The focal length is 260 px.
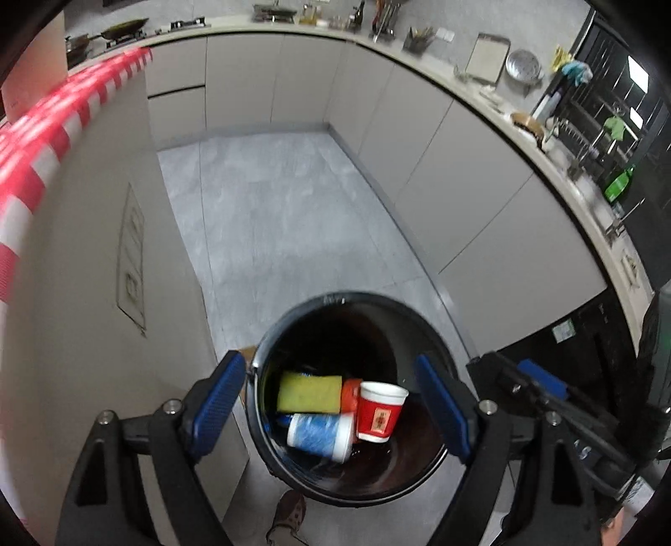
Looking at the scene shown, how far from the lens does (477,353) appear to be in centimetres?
101.2

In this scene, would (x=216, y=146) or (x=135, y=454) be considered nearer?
(x=135, y=454)

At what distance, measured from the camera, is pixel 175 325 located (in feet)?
1.318

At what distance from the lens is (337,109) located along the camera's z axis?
4.879 ft

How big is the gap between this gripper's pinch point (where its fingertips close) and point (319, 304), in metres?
0.177

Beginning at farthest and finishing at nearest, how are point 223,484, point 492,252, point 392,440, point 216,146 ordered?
point 216,146 > point 492,252 > point 223,484 > point 392,440

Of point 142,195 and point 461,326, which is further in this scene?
point 461,326

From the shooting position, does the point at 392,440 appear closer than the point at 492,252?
Yes

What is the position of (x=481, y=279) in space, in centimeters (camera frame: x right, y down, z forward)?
(64.3, -2.4, 91.7)

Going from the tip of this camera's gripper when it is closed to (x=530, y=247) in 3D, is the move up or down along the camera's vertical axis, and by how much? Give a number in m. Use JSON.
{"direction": "up", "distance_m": 0.166}

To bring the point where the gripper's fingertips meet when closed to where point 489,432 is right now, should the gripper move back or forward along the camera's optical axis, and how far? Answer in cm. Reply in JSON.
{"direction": "back", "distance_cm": 7.5}

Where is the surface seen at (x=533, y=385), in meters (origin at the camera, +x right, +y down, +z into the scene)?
(0.108, 0.052, 0.093)

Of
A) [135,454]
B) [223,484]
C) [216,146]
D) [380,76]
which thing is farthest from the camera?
[216,146]

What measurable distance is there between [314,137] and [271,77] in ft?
1.886

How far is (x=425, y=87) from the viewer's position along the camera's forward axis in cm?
80.7

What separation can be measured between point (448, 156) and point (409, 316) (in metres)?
0.893

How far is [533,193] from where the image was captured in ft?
1.923

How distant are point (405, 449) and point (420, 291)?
40.41 inches

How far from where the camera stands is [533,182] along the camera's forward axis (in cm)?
57.3

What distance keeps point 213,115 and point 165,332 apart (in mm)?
1573

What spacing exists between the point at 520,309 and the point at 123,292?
43.20 inches

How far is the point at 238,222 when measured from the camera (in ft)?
3.793

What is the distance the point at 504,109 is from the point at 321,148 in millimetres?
1210

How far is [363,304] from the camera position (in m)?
0.325

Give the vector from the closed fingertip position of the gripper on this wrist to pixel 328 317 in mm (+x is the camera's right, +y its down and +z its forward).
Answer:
(4, 8, 212)

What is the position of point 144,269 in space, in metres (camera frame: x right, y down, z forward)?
(-0.251, -0.023, 0.292)

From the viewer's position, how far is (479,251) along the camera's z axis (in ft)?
2.912
